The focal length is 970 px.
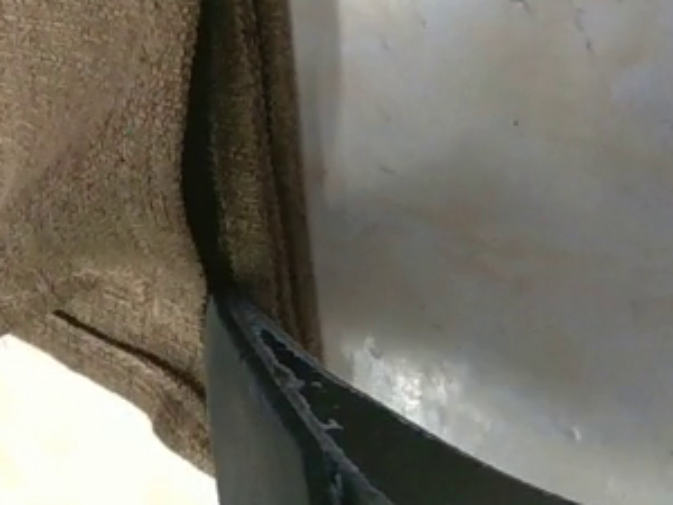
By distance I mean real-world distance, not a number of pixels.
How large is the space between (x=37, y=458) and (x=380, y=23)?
0.571 feet

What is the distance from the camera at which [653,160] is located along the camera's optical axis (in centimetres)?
10.2

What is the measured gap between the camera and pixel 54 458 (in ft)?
0.774

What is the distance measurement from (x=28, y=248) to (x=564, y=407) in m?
0.086

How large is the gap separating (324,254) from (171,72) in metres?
0.033

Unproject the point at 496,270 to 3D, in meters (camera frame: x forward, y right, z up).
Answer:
(0.120, 0.018, -0.002)

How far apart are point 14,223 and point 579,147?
3.80 inches

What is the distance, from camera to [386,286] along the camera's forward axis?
0.435 ft

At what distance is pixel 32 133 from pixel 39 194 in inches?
0.43

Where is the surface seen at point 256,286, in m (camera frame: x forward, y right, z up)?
(0.138, -0.011, -0.005)

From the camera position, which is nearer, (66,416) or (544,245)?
(544,245)

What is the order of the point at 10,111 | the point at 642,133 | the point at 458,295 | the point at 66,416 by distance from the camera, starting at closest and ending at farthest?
the point at 642,133, the point at 458,295, the point at 10,111, the point at 66,416

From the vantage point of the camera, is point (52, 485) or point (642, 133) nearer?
point (642, 133)

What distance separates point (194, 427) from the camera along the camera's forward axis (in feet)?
0.540

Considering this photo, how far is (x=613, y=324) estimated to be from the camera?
11.5 cm

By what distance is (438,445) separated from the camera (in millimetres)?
95

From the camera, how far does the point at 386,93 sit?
116mm

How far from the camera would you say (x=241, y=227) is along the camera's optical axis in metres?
0.134

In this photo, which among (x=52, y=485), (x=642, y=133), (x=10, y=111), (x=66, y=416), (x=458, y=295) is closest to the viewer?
(x=642, y=133)

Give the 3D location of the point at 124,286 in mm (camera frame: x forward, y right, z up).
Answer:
(154, -34, -6)

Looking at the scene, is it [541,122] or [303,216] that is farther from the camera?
[303,216]

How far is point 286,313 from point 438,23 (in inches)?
1.93

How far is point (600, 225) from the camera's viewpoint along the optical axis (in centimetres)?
10.9
